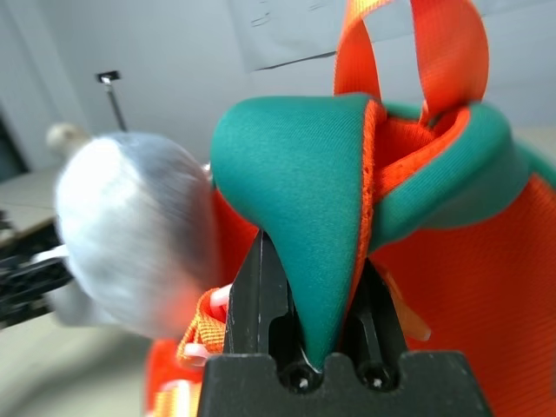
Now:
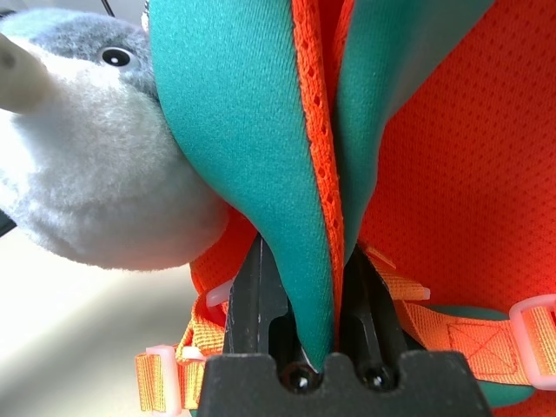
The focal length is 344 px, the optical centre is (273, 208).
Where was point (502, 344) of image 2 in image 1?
out of view
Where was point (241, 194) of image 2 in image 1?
moved
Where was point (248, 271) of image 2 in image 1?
on the gripper
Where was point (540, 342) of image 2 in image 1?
out of view
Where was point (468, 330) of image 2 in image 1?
out of view
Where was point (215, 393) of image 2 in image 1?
on the gripper
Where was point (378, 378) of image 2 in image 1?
on the gripper
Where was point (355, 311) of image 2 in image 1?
on the gripper
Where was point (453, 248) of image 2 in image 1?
out of view
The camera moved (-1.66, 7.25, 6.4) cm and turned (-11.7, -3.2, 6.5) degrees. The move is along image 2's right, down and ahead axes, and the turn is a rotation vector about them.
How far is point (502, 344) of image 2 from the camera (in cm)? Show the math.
In image 1: out of view, so can't triangulate
Depth by eye ≈ 11.8 cm
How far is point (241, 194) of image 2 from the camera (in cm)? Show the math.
In image 1: it moved, so can't triangulate
Depth by eye ≈ 7.6 cm
